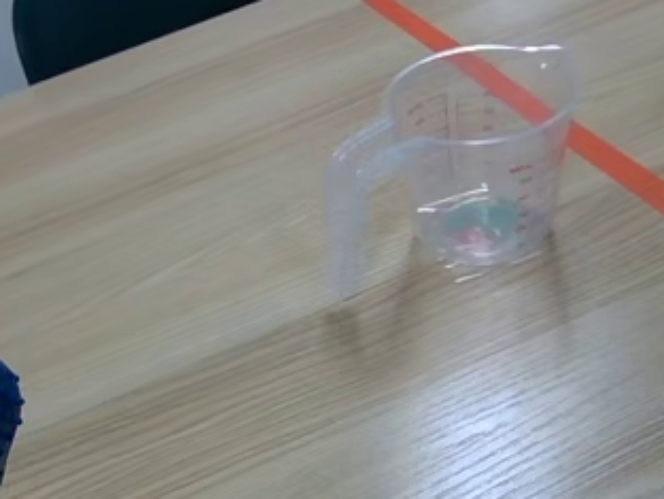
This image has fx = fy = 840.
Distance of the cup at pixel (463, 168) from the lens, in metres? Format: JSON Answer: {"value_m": 0.400}
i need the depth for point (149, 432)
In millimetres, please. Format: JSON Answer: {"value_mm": 390}
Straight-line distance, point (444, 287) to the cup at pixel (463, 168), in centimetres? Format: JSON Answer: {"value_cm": 6.9}
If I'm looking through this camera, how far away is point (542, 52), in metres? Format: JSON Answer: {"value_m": 0.436}
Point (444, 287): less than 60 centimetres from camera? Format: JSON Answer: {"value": true}
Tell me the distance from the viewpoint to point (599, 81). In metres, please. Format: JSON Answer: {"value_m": 0.568}
